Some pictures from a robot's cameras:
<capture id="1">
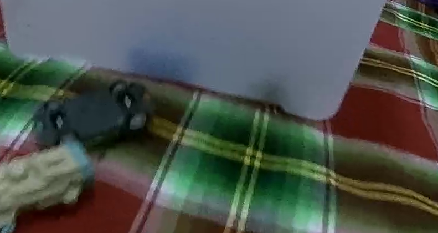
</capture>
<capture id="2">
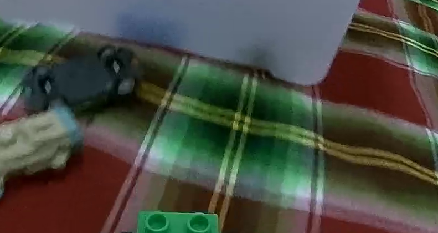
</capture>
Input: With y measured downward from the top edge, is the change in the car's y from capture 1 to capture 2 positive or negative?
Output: negative
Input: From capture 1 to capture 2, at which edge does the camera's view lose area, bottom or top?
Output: top
